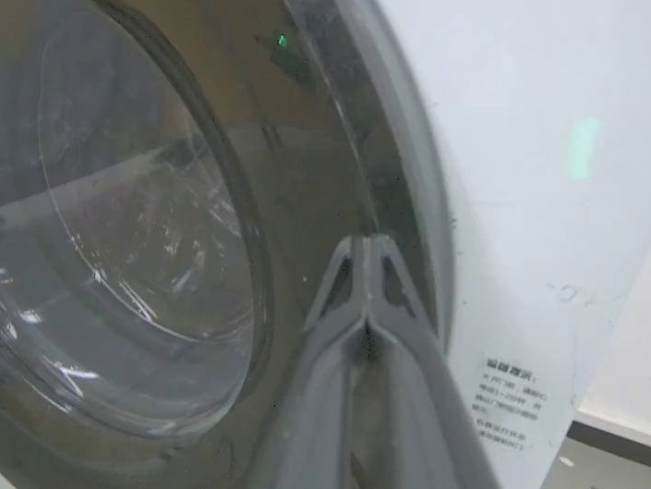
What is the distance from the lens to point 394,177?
0.157 metres

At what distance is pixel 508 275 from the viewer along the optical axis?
18.7 cm

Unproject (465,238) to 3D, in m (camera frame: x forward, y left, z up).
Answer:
(0.189, -0.060, 0.002)

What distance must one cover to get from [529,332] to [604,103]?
9.8 cm

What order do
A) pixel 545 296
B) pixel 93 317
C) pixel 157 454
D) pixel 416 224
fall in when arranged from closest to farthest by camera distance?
pixel 416 224
pixel 545 296
pixel 157 454
pixel 93 317

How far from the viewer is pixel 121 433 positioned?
12.97 inches

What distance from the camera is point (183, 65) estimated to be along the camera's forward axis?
0.581 feet

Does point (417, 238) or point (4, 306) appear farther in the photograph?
point (4, 306)

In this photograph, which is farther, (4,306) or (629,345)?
(629,345)

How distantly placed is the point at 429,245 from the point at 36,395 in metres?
0.344

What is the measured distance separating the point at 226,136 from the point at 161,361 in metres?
0.213

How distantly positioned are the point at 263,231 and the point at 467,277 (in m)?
0.090

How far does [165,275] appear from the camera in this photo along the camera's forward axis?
0.324 meters

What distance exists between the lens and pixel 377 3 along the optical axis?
0.171 m

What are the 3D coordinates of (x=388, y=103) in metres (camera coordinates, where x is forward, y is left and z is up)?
(0.156, -0.022, 0.050)

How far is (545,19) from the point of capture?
5.86 inches

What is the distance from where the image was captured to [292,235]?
0.603ft

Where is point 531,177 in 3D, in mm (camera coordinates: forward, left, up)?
(169, -80, 26)

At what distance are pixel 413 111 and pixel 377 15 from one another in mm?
39

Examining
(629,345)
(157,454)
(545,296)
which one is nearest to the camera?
(545,296)

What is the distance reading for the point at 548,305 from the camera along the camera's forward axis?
0.185m
